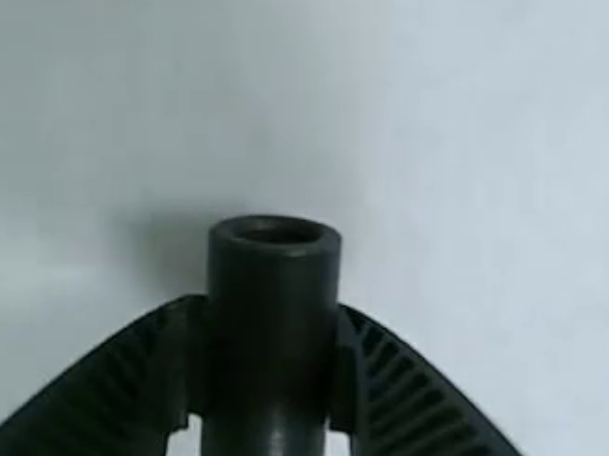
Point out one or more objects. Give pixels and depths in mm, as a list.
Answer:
- black sleeve (278,276): 114 mm

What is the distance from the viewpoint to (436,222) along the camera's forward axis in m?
0.130

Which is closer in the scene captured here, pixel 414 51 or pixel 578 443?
pixel 414 51

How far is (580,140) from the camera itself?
126 millimetres

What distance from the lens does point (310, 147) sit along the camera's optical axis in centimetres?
12.7

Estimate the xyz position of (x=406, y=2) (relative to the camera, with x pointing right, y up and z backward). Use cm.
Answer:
(1.5, 3.2, -12.0)

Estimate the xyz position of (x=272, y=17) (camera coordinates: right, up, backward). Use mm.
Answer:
(-5, 30, -120)

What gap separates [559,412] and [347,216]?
0.050 metres

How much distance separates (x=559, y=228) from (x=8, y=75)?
8.7 cm

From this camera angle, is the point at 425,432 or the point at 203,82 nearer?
the point at 425,432

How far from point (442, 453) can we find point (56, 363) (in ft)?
0.233

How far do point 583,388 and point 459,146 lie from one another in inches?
1.84

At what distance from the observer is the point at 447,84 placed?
12.3cm

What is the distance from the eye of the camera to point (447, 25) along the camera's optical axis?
0.120 metres

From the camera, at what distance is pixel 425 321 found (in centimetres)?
13.6

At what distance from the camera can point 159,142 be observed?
0.127 m

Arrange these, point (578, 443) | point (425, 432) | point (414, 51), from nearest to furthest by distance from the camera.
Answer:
point (425, 432)
point (414, 51)
point (578, 443)

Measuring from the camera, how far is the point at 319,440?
0.128 metres
